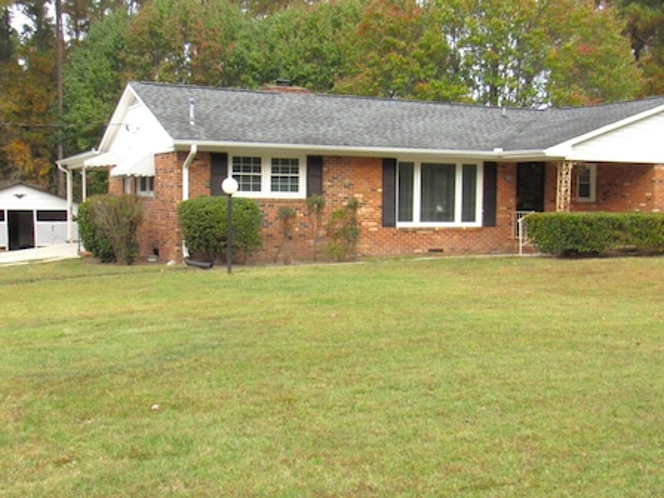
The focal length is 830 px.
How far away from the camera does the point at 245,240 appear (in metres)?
16.5

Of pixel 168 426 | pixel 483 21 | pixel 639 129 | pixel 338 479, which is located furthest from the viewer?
pixel 483 21

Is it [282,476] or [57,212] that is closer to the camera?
[282,476]

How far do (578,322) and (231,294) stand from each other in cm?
507

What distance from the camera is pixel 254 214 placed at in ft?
54.4

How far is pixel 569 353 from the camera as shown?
7.38 m

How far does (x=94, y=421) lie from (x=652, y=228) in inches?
569

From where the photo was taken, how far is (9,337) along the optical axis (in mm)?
9080

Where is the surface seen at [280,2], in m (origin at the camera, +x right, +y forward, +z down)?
(-2.85, 47.53, -13.80)

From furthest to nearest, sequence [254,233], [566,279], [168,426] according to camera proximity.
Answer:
[254,233] > [566,279] > [168,426]

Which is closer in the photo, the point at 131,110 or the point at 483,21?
the point at 131,110

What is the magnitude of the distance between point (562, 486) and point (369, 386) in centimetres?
228

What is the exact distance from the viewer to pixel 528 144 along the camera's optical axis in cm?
1990

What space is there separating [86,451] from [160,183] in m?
14.6

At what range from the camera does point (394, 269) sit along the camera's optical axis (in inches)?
609

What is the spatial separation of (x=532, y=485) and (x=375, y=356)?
125 inches

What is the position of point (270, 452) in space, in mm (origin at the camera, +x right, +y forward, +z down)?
(-363, 4885, 1204)

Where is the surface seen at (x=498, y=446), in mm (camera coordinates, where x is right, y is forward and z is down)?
(997, 4902, 1183)

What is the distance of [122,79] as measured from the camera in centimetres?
3937

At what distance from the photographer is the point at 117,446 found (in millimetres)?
5061

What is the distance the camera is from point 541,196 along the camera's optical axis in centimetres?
2125

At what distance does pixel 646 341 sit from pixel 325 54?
31.5 m

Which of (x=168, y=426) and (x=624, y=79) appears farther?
(x=624, y=79)
